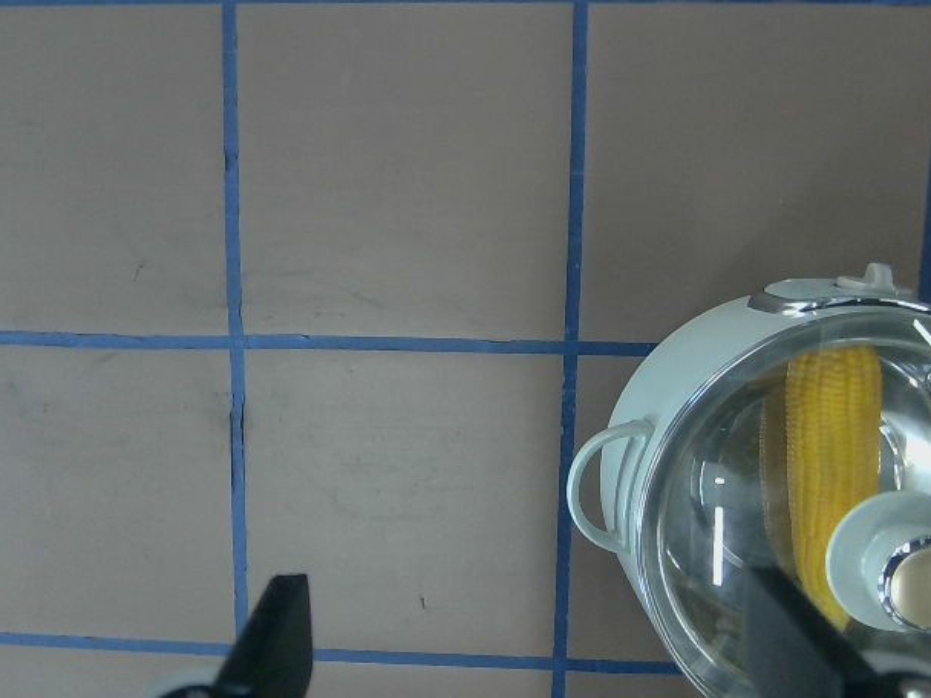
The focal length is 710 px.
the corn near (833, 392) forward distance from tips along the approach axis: 9.6 inches
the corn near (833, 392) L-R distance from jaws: Right by 7.8 inches
